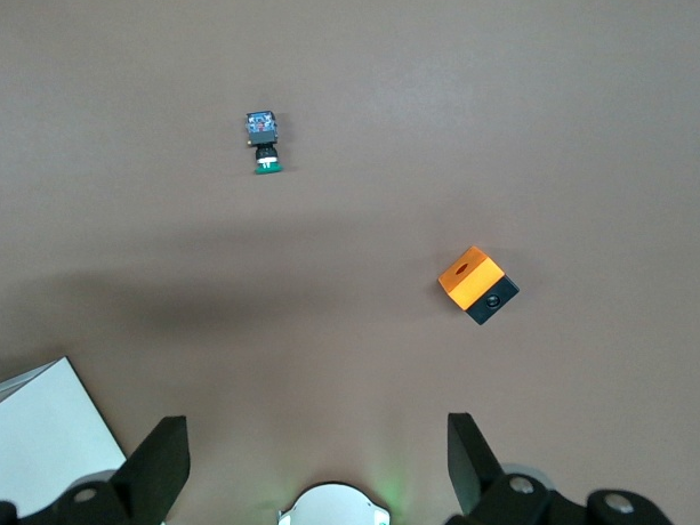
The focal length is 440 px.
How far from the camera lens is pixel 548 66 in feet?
1.91

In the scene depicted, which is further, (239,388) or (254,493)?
(254,493)

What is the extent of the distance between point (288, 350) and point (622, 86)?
23.67 inches

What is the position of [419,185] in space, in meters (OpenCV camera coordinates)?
(0.098, -0.108, 0.622)

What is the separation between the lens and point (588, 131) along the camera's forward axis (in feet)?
1.97

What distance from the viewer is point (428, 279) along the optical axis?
0.66 m

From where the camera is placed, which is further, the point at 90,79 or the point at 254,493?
the point at 254,493

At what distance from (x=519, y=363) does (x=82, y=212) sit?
693 millimetres

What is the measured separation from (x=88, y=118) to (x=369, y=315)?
0.48 m

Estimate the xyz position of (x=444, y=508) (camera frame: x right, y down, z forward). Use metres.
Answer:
(0.164, 0.426, 0.762)

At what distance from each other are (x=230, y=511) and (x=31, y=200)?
0.60m

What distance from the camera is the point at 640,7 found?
1.843 feet

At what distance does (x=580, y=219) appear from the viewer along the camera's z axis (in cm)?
63.2

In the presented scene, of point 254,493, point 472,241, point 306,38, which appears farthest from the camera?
point 254,493

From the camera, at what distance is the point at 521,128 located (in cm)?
60.1

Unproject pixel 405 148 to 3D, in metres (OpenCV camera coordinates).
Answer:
(0.077, -0.157, 0.609)

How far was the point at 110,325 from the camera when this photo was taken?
0.68 meters

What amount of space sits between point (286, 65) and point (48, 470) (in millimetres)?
622

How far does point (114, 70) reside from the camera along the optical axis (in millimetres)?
584

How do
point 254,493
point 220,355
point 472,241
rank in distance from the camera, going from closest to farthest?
point 472,241 → point 220,355 → point 254,493

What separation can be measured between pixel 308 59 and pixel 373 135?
0.13 m

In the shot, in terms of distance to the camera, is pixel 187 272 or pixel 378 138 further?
pixel 187 272

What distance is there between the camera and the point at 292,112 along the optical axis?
59.8cm
